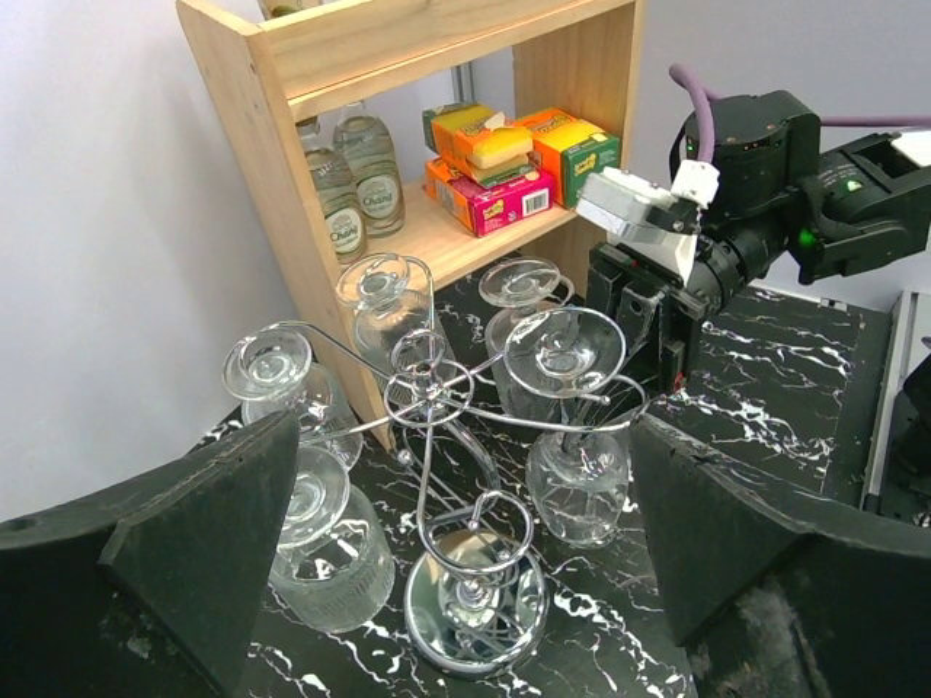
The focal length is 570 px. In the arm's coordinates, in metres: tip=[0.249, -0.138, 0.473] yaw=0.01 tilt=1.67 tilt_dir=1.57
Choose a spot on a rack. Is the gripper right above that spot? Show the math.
Rack: pixel (272, 73)
Going straight down, the gripper lands: below the picture
Offset right in the picture ≈ -0.141 m
Offset up in the picture ≈ 0.333 m
Picture right, in the arm's axes = (cos(yaw), sin(yaw)) = (cos(0.01), sin(0.01)) = (1.000, 0.010)
Picture up, in the arm's axes = (-sin(yaw), cos(yaw)) = (-0.010, 1.000)
Move = offset right × picture right + offset up × picture up = -0.141 × (1.000, 0.010) + 0.333 × (-0.010, 1.000) = (-0.144, 0.332) m
New position = tip + move = (0.249, -0.138) + (-0.144, 0.332) = (0.105, 0.194) m
Distance to move = √((-0.144)² + 0.332²) = 0.362 m
Lined up (within 0.02 m)? 0.362 ≥ 0.02, so no
